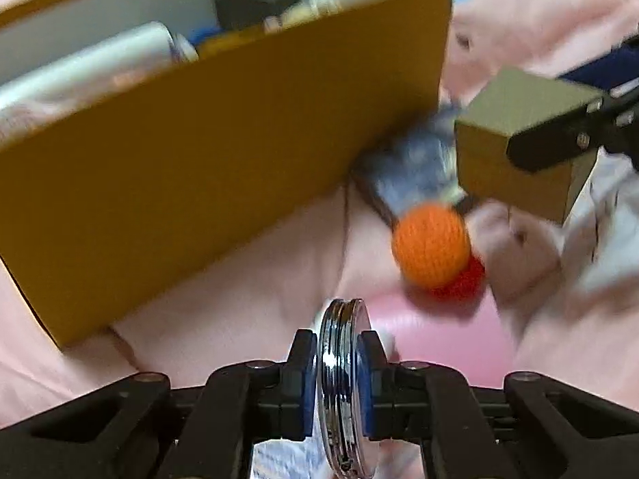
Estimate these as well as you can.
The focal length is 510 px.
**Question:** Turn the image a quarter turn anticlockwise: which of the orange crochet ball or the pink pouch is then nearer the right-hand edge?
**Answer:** the pink pouch

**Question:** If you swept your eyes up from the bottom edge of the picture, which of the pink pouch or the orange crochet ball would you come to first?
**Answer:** the pink pouch

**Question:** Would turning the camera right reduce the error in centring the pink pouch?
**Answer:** yes

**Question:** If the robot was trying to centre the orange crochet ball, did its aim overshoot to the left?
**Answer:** yes

